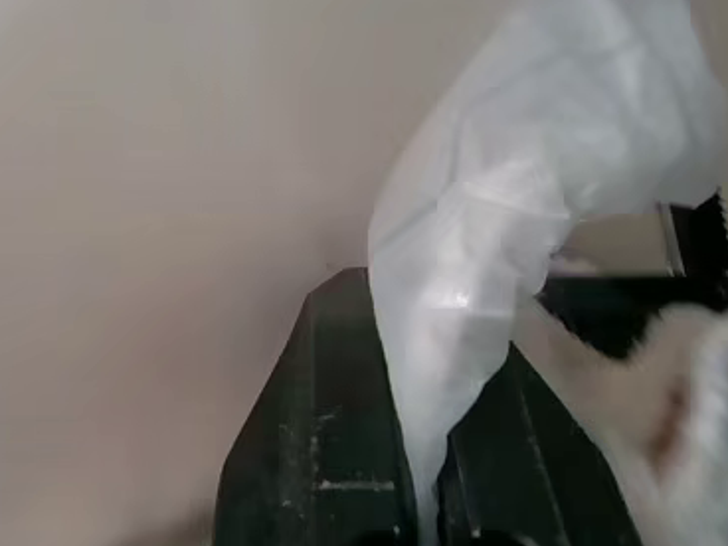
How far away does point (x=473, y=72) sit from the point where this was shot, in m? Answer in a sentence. The distance from the camera to point (x=473, y=72) is 0.087 meters.
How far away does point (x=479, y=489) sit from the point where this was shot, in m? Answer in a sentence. The distance from the camera to point (x=479, y=489) is 0.061 meters.
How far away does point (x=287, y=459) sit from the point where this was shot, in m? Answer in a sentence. The distance from the camera to point (x=287, y=459) is 0.063 meters.
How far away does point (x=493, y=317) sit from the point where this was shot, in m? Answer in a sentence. The distance from the camera to point (x=493, y=317) is 0.069 meters.
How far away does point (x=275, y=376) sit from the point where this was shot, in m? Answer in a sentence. The distance from the camera to point (x=275, y=376) is 0.070 meters.
